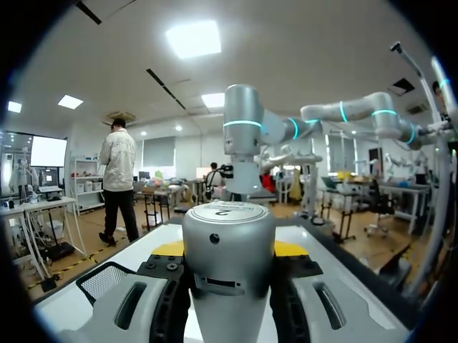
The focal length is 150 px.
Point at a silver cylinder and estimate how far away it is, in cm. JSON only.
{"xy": [244, 111], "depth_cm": 34.3}
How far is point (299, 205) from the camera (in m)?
4.223
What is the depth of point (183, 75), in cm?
204.8
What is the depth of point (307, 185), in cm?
211.7
